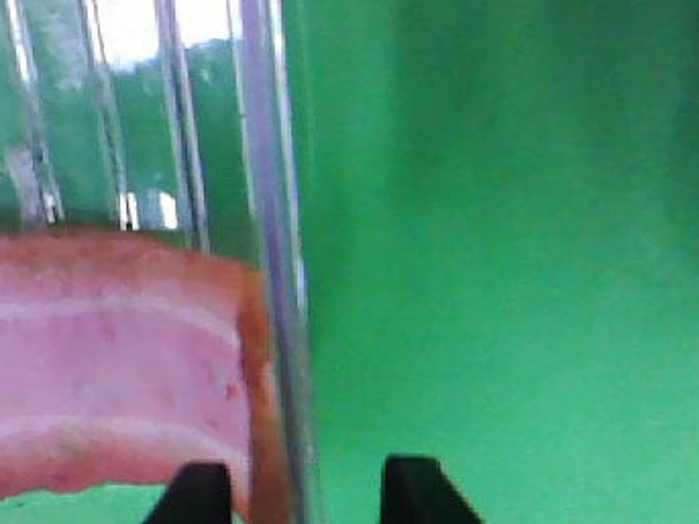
Prompt: depth from camera for the spot at column 367, row 262
Report lengths in meters. Leave out the unit.
Response: 0.160

Prompt: what is distance of the spot at column 555, row 166 to the camera
Report lengths in meters. Leave out the unit.
Response: 0.155

Prompt: Looking at this photo, what's the depth of the spot at column 536, row 21 (meters)? Leave out the unit.
Response: 0.146

Prompt: I want to know how far the spot at column 534, row 66 is from the camera. Report lengths in meters. Leave out the unit.
Response: 0.149

Prompt: How far from the camera would you say the spot at column 420, row 92 is (meters)? Leave out the unit.
Response: 0.149

